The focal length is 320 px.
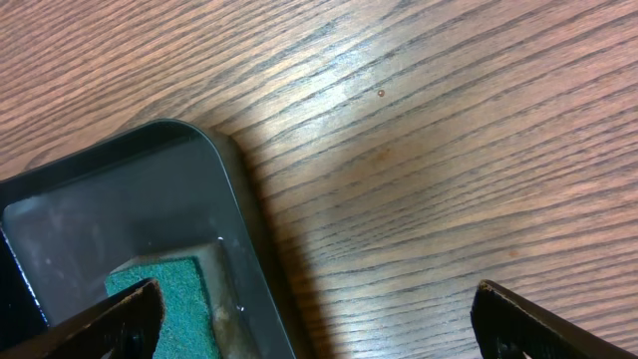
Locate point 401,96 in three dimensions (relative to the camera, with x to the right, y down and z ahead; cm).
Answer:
(4.3, -4.1, 16.3)

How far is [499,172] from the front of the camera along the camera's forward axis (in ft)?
0.54

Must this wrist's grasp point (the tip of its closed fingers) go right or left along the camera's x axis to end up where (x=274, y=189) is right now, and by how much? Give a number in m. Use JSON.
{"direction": "left", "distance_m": 0.023}

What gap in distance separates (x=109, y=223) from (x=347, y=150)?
6.02 inches

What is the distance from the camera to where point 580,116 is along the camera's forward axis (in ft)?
0.50

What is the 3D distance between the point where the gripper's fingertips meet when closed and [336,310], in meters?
0.11

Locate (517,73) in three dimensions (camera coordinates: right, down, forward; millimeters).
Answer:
(97, -50, 154)

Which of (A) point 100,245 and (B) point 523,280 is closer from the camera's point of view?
(B) point 523,280

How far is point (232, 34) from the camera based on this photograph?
0.17 meters

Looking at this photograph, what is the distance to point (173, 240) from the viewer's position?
0.19 metres

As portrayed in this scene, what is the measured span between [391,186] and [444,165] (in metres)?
0.03

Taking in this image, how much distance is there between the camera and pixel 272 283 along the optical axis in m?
0.15

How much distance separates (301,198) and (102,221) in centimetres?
12.7

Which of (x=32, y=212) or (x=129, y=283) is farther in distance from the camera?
(x=32, y=212)

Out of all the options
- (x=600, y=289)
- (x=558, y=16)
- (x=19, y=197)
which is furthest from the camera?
(x=19, y=197)

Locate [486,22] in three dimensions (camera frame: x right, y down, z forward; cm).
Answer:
(8.1, -7.4, 15.2)

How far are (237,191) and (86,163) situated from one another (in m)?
0.10

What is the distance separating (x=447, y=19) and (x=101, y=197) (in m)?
0.22

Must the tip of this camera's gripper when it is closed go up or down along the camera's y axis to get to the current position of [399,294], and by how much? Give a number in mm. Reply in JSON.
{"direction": "down", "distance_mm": 31}

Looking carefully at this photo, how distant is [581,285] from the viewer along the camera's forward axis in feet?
0.55

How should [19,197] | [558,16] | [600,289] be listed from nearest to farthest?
[558,16]
[600,289]
[19,197]

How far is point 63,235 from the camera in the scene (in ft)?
0.67

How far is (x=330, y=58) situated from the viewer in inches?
6.48

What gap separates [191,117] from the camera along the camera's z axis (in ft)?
0.59

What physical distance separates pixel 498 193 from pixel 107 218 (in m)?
0.23

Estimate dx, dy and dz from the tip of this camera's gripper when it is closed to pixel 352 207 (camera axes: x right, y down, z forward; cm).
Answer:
(2.0, -1.9, 8.3)

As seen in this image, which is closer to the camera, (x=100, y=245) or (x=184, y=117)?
(x=184, y=117)
